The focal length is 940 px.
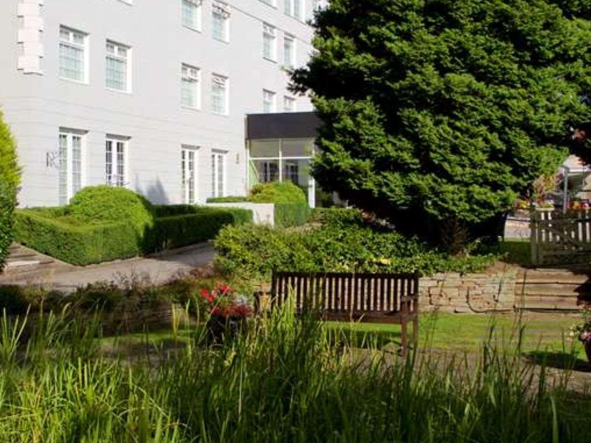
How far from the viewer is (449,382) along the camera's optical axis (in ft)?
14.7

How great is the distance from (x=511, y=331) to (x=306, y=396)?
6.89 ft

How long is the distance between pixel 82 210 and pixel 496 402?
20551mm

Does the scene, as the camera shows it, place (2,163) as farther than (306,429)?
Yes

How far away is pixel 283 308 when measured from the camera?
6074mm

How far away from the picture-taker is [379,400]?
13.5 feet

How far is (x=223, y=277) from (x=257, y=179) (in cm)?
2332

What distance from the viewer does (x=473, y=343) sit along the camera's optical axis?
33.0 feet

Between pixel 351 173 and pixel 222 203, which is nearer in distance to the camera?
pixel 351 173

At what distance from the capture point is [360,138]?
16.5 meters

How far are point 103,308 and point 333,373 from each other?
3.79 metres

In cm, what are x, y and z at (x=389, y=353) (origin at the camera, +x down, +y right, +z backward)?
(103, 73, -743)

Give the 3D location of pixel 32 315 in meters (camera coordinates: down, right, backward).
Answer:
(1.01, -2.82, -9.94)

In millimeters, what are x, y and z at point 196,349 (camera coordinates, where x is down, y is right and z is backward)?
(718, -556, -5268)

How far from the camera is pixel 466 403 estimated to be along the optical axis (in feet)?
12.9

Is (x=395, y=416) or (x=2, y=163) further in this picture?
(x=2, y=163)

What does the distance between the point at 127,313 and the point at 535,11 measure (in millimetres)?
9525

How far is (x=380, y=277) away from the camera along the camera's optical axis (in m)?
10.6

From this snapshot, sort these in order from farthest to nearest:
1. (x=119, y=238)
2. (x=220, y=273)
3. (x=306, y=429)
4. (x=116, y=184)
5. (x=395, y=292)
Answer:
(x=116, y=184)
(x=119, y=238)
(x=220, y=273)
(x=395, y=292)
(x=306, y=429)

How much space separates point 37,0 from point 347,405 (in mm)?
22139

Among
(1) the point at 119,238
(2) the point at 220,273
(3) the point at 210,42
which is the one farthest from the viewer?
(3) the point at 210,42

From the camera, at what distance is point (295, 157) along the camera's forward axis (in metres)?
37.1

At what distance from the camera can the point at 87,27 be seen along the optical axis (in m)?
26.5
